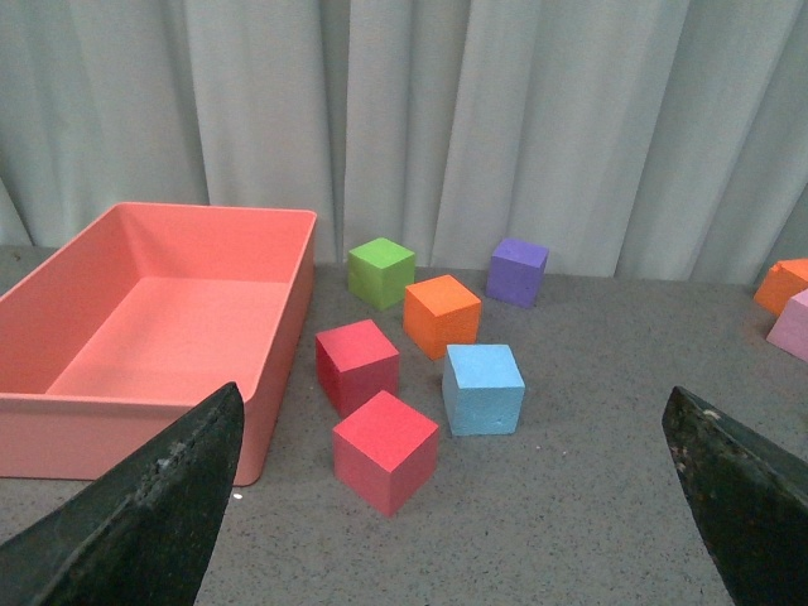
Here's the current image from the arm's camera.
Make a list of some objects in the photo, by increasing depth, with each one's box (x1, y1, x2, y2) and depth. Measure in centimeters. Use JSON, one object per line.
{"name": "pink cube", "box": [332, 391, 438, 516], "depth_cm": 37.0}
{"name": "light blue cube", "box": [442, 345, 525, 436], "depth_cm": 43.1}
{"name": "pink cube", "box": [316, 319, 400, 418], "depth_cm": 45.0}
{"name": "orange cube", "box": [403, 275, 482, 360], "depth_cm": 52.0}
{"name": "green cube", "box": [348, 237, 415, 309], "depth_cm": 59.5}
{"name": "pink plastic bin", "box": [0, 202, 316, 486], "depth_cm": 60.0}
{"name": "pink cube", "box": [768, 289, 808, 362], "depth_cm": 60.0}
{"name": "purple cube", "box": [486, 239, 549, 308], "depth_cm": 63.1}
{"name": "gray curtain", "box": [0, 0, 808, 284], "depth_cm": 64.1}
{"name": "orange cube", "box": [754, 259, 808, 317], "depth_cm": 65.6}

